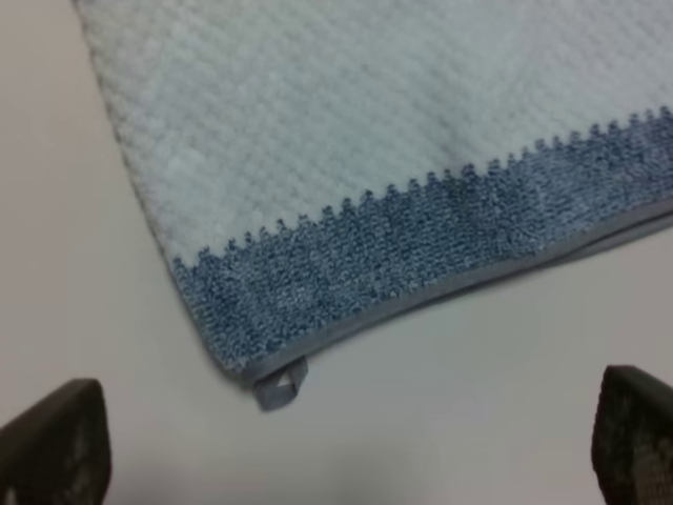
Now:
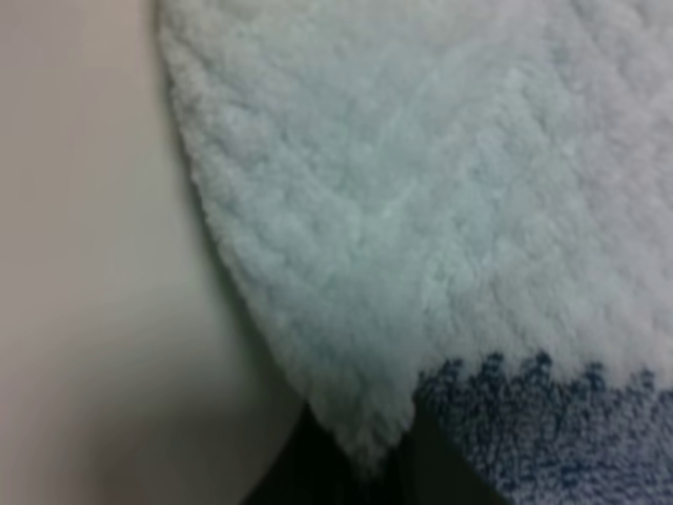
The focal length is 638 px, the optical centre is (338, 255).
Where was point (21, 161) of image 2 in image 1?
out of view
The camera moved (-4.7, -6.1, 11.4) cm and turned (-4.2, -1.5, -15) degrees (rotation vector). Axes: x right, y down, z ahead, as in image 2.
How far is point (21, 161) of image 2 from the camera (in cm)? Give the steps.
In image 1: out of view, so can't triangulate
Depth by eye ~ 10.9 cm
